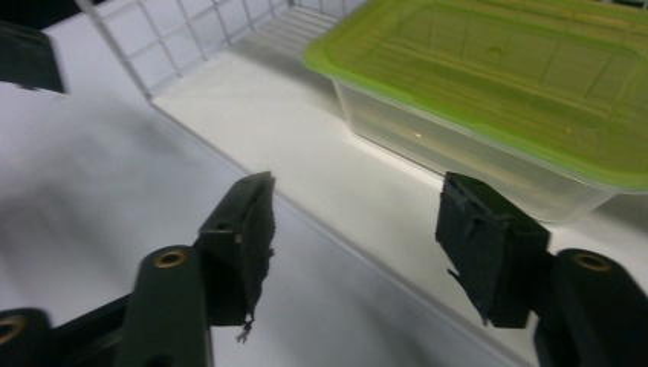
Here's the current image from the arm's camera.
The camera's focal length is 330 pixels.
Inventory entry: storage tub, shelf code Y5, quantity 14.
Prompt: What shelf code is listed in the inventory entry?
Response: Y5

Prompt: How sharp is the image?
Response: Somewhat blurry and grainy

Prompt: Who is nearer to the camera, the surface at 23,150 or the surface at 355,107?
Response: the surface at 355,107

Prompt: distance from camera to the container seen at 497,92? A rough figure will do.
Response: ~20 cm

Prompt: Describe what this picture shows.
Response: A black two-fingered gripper is open in front of a clear plastic container with a green lid, which sits on a white surface beside a white wire rack.

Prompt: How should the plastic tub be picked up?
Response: Gently by its sides, keeping it level

